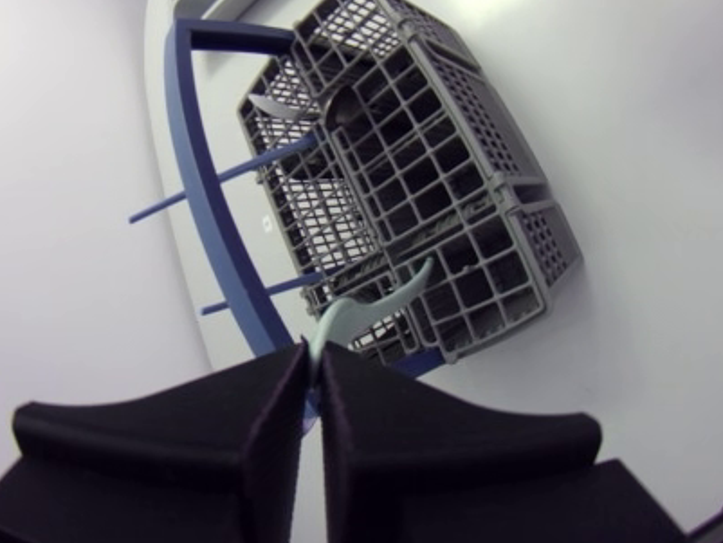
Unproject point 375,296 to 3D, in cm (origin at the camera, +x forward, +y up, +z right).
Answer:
(23.2, -1.4, 0.8)

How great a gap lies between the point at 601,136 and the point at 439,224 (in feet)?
0.48

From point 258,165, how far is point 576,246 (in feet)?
0.69

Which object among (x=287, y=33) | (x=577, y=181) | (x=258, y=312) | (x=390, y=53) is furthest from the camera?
(x=577, y=181)

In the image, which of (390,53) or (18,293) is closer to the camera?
(390,53)

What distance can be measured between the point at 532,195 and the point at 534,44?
4.80 inches

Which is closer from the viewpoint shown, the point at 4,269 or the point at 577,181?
the point at 577,181

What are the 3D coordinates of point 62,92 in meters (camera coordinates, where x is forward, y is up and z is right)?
(0.552, 0.325, -0.548)

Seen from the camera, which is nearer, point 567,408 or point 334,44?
point 334,44

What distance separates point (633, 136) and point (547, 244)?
11.7 centimetres

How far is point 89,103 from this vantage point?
0.59m

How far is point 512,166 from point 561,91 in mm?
96

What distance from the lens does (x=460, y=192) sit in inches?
7.47

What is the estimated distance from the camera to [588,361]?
0.27 meters

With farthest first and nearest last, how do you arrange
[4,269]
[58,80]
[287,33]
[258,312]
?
[58,80]
[4,269]
[287,33]
[258,312]

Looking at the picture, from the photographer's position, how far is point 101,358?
527 mm

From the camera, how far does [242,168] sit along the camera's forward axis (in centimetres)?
21.7

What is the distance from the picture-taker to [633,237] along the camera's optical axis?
0.23 meters

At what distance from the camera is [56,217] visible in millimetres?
519

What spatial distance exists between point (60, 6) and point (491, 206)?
3.135 feet

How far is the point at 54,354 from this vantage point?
47.3 cm

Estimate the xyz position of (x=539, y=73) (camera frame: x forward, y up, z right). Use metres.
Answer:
(0.250, 0.139, 0.132)

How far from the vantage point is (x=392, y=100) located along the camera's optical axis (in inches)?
8.11
